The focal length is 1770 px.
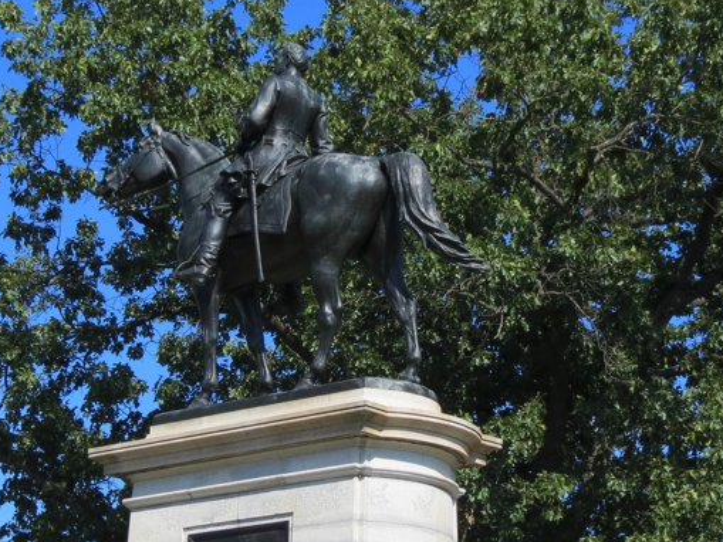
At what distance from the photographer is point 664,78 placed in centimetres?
2464

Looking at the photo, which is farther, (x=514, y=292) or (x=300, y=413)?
(x=514, y=292)

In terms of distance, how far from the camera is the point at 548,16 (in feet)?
84.6

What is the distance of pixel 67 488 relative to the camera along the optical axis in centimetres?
2630

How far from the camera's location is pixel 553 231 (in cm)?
2573

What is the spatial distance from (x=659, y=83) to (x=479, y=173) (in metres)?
2.84

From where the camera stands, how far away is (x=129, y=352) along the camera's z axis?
2734 centimetres

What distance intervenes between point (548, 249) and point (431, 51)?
3.62 metres

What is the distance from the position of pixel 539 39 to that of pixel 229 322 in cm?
602

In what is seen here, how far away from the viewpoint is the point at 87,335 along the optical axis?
26952 millimetres

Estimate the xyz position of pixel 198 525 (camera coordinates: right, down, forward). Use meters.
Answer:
(-1.45, 2.27, 15.68)

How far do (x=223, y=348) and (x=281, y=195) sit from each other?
9.06 metres

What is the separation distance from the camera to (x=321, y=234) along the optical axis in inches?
645

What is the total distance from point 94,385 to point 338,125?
5.42 m

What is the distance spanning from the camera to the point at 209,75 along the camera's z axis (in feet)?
85.9

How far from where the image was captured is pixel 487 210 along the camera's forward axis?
24.4 meters

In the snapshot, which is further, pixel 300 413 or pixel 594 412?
pixel 594 412

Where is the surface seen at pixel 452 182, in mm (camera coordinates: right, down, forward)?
(1249, -1216, 24475)

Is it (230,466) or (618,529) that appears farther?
(618,529)

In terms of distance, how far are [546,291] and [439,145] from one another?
2.48 m

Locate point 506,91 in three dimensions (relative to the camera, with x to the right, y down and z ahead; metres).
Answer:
(2.03, -2.51, 25.03)
